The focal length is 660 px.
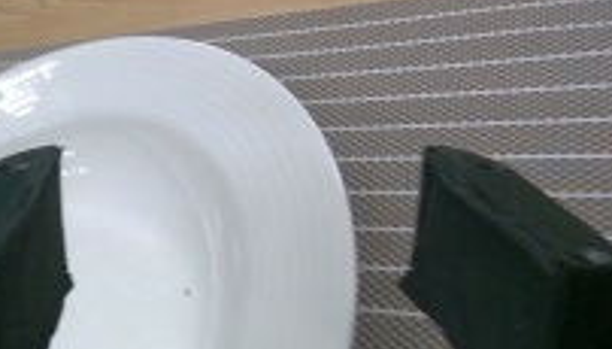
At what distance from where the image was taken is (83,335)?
0.657ft

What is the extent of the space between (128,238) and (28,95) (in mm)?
71

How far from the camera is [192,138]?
0.653 ft

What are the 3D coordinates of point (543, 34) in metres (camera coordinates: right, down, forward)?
(0.075, -0.045, 0.226)

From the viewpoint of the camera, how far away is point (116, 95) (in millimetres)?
221

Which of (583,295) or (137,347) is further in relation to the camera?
(137,347)

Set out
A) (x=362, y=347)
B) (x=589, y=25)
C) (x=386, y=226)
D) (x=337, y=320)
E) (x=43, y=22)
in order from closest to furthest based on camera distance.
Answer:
(x=337, y=320) < (x=362, y=347) < (x=386, y=226) < (x=589, y=25) < (x=43, y=22)

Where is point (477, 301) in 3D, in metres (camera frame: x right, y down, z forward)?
(0.021, 0.016, 0.087)

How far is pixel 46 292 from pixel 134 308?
0.395ft

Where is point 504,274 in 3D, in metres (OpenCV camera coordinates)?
(0.022, 0.012, 0.082)

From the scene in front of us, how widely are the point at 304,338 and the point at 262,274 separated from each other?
2.2 centimetres

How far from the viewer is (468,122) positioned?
214mm

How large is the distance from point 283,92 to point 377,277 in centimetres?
5.8

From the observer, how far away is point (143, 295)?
0.200 m

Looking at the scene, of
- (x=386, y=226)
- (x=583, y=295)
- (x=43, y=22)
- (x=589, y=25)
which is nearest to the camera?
(x=583, y=295)

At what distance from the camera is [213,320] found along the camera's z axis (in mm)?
182

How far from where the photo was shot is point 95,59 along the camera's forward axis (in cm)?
23.1

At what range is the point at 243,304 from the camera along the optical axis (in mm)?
162

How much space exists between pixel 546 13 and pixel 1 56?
0.836ft

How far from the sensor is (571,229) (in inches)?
3.20

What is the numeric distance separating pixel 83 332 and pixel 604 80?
174mm

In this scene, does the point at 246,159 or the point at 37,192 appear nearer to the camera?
the point at 37,192
